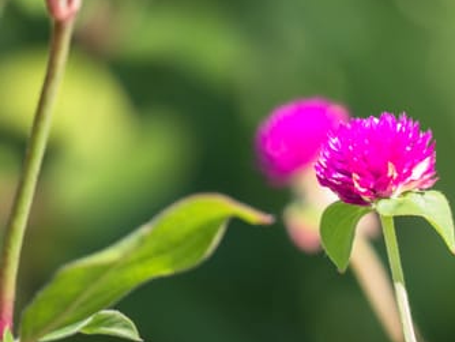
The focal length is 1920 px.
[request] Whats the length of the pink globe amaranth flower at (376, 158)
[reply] 22 mm
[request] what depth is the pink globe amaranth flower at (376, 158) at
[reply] 348 mm
